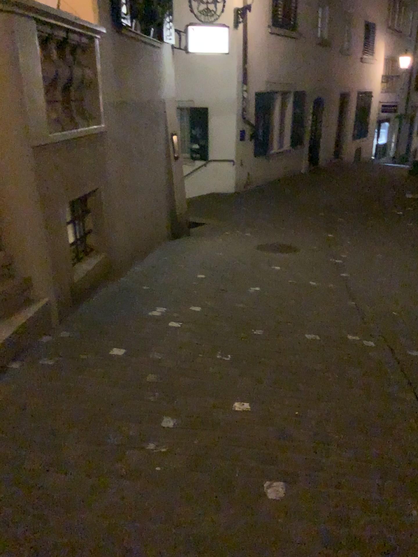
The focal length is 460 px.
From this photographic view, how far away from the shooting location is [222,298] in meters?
4.52

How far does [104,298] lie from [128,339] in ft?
3.33

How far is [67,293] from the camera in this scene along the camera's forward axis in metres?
3.94

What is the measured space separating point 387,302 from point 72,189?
319 centimetres

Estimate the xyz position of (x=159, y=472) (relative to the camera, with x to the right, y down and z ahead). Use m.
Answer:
(-0.22, 0.89, 2.05)

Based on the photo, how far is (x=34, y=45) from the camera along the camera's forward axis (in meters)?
3.16

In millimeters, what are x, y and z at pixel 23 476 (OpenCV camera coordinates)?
(-792, 878, 1980)

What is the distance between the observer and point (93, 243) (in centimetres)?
473

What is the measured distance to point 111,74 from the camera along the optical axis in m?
4.70

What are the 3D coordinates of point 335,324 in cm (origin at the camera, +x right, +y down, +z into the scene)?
(110, 45, 399)

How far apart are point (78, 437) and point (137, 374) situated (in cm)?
72

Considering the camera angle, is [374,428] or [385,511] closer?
[385,511]

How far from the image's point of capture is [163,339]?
349 centimetres

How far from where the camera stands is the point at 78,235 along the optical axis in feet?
14.8

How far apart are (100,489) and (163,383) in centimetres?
96

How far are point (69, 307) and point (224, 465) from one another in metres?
2.36

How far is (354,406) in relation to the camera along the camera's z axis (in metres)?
2.68

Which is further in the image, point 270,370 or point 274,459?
point 270,370

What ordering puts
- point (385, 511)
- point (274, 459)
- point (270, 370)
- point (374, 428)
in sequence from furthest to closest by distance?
point (270, 370) → point (374, 428) → point (274, 459) → point (385, 511)

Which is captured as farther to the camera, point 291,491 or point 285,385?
point 285,385

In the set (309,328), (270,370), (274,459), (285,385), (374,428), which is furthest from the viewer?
(309,328)

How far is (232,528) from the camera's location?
1763 millimetres

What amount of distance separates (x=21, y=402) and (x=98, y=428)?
0.52 m
